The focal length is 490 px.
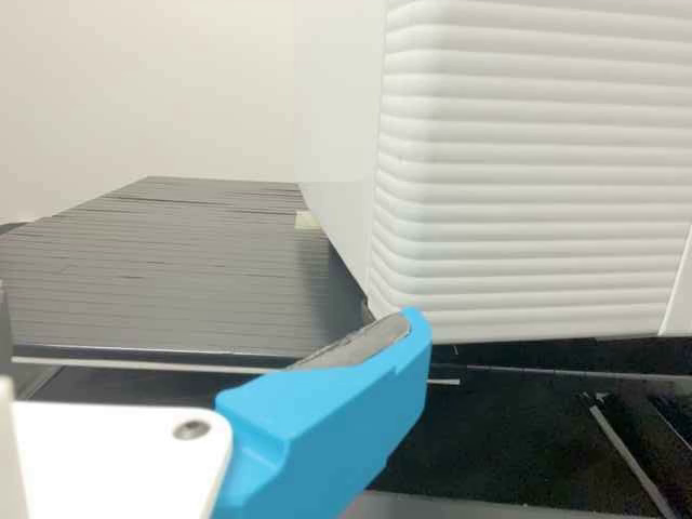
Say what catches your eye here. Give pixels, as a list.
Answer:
- incubator [530, 174]

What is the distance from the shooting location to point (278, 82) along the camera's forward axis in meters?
0.62
